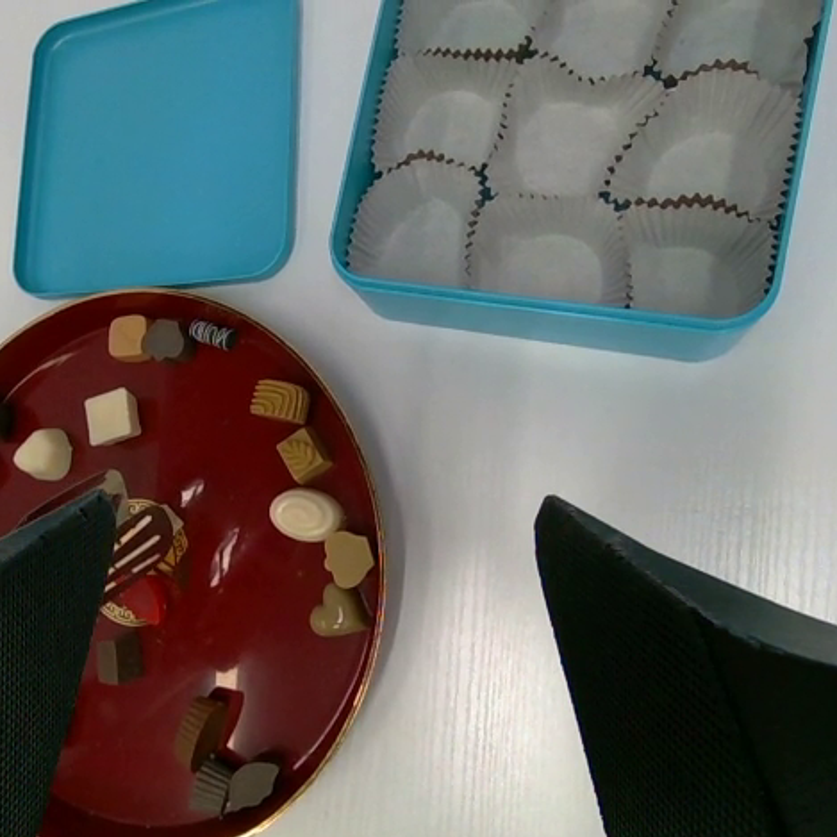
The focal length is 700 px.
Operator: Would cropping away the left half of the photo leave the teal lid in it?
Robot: no
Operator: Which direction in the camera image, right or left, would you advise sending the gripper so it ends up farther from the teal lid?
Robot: right
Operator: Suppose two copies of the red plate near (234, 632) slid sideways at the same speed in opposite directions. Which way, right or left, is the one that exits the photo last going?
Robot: right
